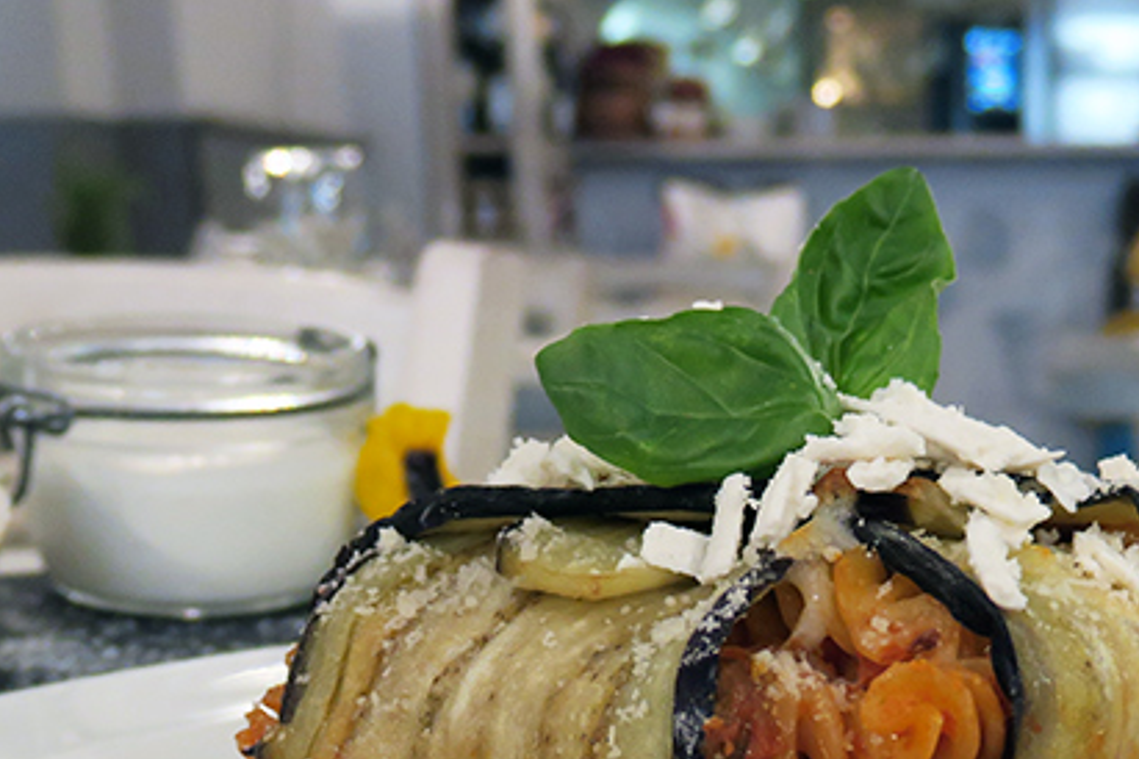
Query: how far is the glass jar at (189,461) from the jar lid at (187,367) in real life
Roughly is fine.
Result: 40 mm
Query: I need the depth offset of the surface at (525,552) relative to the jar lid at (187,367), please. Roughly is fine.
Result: -236 mm
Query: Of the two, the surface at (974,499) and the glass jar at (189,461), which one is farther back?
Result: the glass jar at (189,461)
